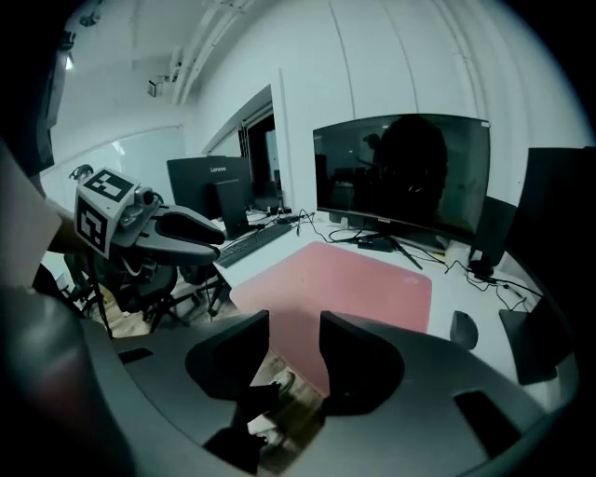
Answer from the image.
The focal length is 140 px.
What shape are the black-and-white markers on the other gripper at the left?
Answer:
Square
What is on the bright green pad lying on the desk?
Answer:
The pad is pink, not green.
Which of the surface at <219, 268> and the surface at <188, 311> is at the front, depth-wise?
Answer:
the surface at <219, 268>
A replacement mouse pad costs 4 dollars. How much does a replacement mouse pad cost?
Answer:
It costs 4 dollars.
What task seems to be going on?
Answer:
Two grippers are being held over a computer desk, seemingly to record a demonstration.
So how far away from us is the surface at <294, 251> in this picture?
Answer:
~54.5 cm
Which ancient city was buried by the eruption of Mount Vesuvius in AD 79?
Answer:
Pompeii was buried by that eruption.
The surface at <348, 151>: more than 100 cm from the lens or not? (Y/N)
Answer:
N
